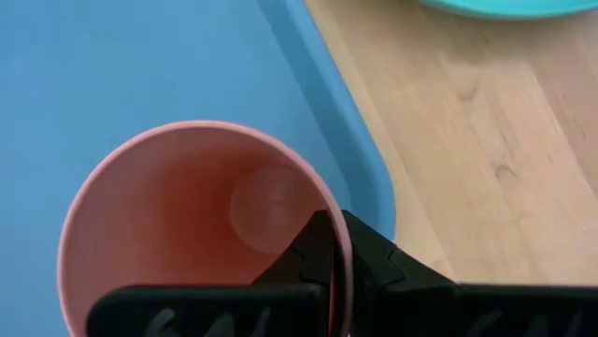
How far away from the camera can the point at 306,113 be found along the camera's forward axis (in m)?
0.19

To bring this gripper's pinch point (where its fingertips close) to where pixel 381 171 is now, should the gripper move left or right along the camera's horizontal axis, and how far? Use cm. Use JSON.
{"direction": "right", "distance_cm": 3.5}

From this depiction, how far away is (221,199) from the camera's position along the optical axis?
153 millimetres

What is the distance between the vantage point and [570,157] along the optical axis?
17.9 cm

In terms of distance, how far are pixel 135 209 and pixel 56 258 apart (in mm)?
147

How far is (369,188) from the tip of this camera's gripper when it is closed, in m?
0.07

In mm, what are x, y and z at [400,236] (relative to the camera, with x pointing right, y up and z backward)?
(62, -41, -185)

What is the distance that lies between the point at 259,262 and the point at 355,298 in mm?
87

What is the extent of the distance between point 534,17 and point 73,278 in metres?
0.22

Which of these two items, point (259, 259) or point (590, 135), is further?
point (590, 135)

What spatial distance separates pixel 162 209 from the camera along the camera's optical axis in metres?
0.12

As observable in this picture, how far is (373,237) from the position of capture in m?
0.08

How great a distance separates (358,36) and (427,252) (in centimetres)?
14.0

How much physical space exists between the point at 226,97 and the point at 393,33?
11.2cm

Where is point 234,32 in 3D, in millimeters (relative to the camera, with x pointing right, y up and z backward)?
(-42, 88, -192)

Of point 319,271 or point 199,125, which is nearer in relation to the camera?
point 319,271

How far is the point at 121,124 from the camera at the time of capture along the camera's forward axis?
19.6cm

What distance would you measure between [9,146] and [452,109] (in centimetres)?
29.2

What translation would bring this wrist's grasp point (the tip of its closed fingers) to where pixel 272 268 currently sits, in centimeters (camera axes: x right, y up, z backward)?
(-1.6, -0.2, 4.5)

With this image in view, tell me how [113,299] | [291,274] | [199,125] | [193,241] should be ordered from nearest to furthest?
[113,299]
[291,274]
[199,125]
[193,241]

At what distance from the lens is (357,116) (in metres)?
0.17

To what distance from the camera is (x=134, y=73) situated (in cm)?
19.6

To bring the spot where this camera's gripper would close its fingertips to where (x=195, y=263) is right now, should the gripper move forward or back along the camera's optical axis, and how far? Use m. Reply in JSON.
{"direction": "forward", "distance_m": 0.020}

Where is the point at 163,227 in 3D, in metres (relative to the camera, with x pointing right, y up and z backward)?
(-0.054, -0.023, -0.118)

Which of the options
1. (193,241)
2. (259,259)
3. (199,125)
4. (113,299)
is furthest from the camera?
(259,259)

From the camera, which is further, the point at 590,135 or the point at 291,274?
the point at 590,135

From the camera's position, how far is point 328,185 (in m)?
0.19
